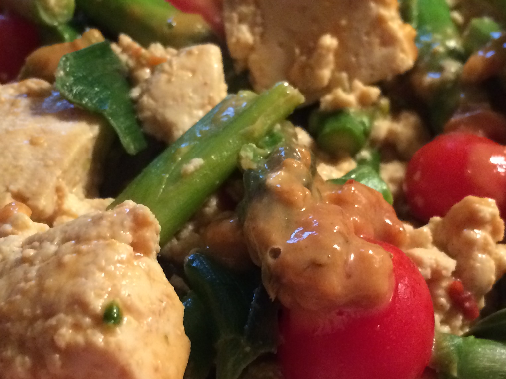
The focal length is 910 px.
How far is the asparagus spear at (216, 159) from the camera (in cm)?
16.2
